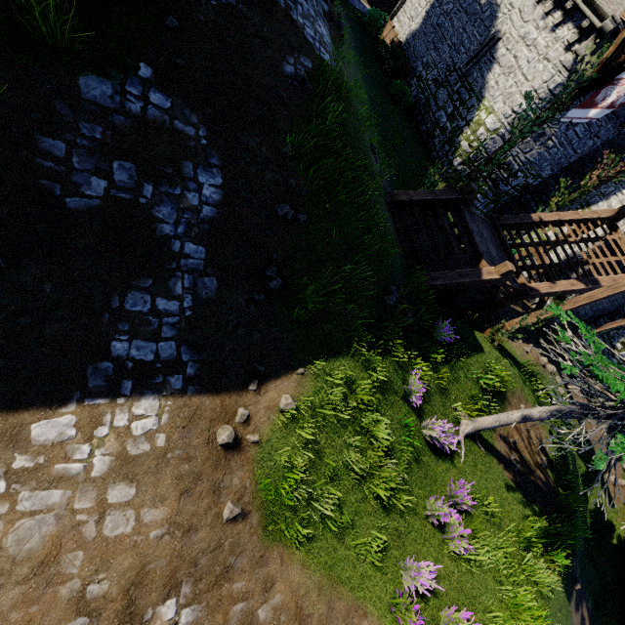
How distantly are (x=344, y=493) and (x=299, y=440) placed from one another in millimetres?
1368

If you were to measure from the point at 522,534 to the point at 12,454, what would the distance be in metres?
9.92

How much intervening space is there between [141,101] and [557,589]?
44.5 ft

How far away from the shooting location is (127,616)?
143 inches

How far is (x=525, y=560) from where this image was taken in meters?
7.27

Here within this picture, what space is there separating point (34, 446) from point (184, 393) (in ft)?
5.66

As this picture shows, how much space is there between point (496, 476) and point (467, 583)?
319 cm

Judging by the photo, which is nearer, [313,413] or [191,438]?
[191,438]

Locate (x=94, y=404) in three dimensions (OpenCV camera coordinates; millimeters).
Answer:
(-2826, 1195, 4047)

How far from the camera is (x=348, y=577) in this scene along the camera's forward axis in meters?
5.30

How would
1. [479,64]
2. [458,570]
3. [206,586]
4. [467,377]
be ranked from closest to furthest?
[206,586], [458,570], [467,377], [479,64]

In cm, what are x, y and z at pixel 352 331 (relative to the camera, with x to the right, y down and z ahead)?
(81, 39, 637)

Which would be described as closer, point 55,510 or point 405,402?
point 55,510

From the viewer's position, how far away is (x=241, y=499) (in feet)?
15.7

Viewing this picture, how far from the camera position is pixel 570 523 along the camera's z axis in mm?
9133

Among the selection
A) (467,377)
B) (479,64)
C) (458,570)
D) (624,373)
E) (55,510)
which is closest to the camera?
(55,510)

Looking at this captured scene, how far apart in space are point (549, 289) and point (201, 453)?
12.1m

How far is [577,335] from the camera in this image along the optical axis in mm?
13297

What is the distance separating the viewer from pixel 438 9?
20.2 m

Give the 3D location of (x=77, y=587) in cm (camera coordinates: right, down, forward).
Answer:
(-260, 304, 346)

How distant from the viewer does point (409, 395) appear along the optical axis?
7.05 m

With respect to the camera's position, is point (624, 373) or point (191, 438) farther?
point (624, 373)

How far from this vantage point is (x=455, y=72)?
18.8m
